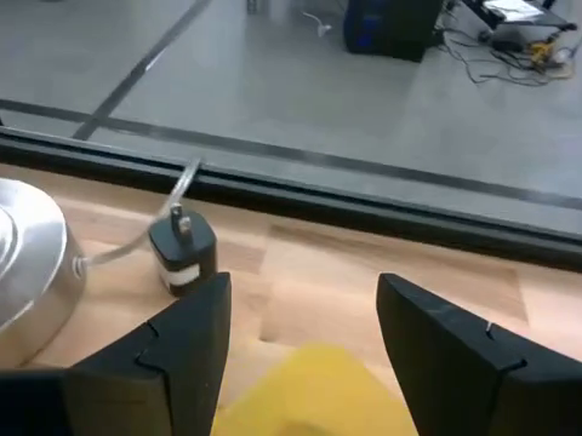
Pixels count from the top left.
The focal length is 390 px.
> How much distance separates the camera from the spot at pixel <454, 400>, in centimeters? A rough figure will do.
7 cm
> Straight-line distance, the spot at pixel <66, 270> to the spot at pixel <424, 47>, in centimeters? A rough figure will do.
255 cm
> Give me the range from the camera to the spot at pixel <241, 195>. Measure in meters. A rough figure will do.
0.28 m
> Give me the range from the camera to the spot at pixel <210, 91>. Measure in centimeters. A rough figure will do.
194 cm
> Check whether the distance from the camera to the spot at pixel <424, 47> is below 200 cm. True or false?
false
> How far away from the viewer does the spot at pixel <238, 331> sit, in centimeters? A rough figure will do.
22 cm
